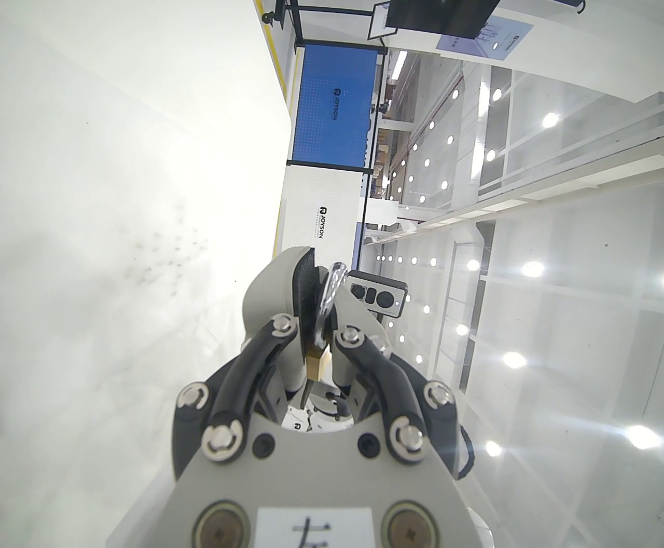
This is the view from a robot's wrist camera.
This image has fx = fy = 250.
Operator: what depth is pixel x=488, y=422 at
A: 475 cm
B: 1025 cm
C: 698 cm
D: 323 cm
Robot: A
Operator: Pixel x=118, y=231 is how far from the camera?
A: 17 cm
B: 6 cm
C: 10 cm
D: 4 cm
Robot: A
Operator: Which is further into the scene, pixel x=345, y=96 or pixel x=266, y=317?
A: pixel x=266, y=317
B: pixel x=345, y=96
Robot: B
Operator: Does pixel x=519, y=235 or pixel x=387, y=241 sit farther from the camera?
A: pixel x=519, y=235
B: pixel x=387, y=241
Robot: B
